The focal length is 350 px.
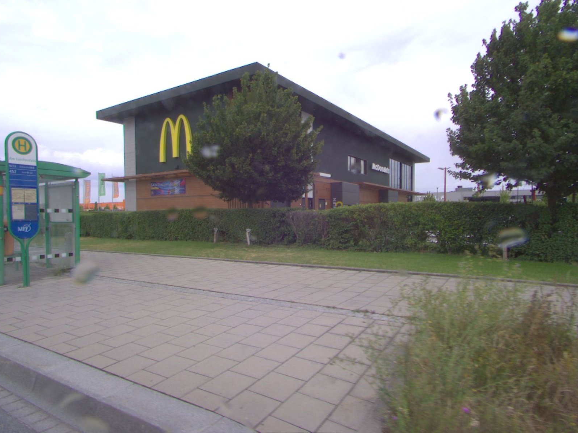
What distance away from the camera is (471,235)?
9441 millimetres

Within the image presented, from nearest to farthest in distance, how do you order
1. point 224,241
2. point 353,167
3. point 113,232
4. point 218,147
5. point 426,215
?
point 426,215 < point 218,147 < point 224,241 < point 113,232 < point 353,167

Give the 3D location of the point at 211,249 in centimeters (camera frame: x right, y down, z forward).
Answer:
(-265, 108, 1220)

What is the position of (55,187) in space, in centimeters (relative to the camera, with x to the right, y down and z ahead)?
(-597, -70, 920)

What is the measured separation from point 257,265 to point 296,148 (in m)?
5.78

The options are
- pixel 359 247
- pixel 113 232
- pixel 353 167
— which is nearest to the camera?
pixel 359 247

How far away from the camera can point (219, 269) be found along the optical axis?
8.57 metres

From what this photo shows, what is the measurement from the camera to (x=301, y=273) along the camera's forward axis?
7594mm

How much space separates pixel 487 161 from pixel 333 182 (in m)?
22.2

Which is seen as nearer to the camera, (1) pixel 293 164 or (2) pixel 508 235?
(2) pixel 508 235

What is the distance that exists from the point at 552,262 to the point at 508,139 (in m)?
3.15

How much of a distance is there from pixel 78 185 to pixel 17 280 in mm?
2394

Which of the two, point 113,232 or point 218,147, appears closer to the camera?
point 218,147

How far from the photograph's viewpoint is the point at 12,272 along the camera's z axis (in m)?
8.84

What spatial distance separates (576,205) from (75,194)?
11824mm

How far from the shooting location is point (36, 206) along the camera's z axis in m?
7.30

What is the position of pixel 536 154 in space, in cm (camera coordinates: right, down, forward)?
(491, -117, 696)

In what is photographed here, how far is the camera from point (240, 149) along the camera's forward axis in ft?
47.5

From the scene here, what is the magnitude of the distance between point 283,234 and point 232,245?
194 cm

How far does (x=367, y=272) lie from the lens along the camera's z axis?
7.41m

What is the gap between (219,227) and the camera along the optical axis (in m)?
14.9

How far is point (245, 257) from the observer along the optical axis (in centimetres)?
1001

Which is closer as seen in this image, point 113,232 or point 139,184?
point 113,232
